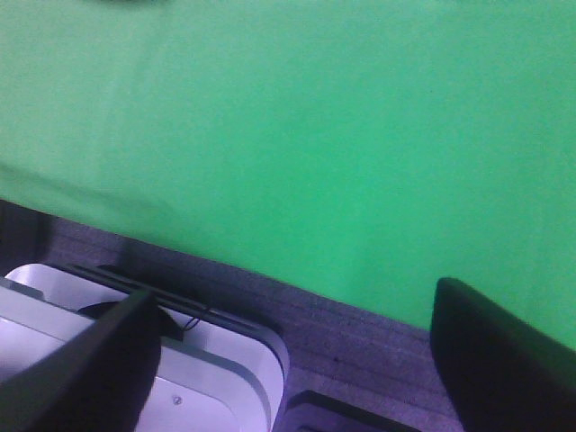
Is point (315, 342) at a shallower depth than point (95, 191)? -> no
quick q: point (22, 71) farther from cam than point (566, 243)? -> yes
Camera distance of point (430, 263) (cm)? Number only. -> 31.5
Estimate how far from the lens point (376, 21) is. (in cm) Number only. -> 34.0
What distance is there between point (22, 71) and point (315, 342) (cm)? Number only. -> 91.5
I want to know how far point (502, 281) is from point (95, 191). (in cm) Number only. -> 30.4
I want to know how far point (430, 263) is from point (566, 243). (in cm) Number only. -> 9.1
